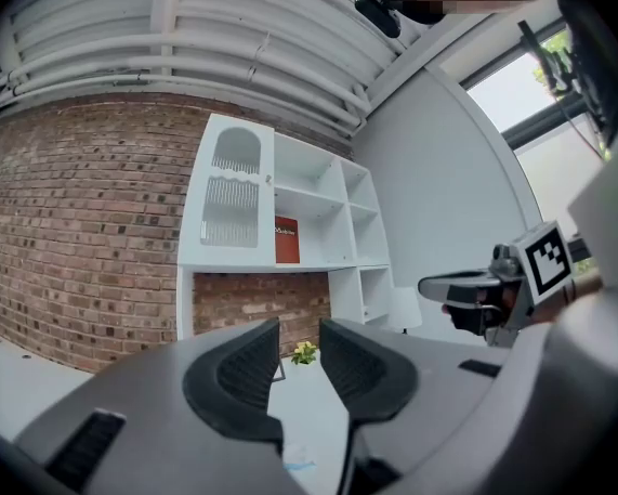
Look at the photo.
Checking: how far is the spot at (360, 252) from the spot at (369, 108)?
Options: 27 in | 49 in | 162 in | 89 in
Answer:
49 in
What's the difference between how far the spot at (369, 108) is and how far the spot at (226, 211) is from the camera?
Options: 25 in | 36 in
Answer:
25 in
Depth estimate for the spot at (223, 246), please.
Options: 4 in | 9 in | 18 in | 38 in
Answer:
18 in
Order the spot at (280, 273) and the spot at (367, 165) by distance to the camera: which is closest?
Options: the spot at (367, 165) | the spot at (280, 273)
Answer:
the spot at (280, 273)
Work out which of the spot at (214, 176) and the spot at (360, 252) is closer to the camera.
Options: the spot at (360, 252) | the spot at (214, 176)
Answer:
the spot at (214, 176)
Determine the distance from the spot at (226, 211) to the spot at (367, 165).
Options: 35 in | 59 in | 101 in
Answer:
59 in
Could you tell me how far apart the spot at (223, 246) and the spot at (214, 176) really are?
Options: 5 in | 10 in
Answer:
10 in
